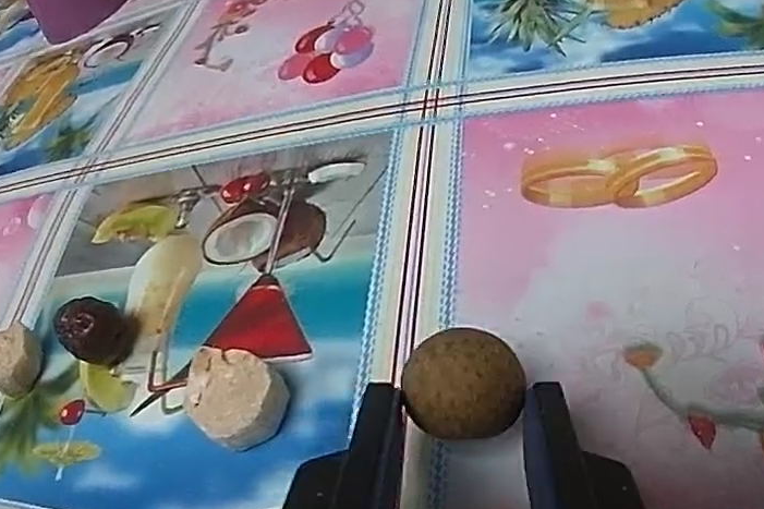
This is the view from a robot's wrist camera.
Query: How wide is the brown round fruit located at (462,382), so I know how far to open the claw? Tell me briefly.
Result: The real-world width of the brown round fruit located at (462,382) is close to 2.3 centimetres.
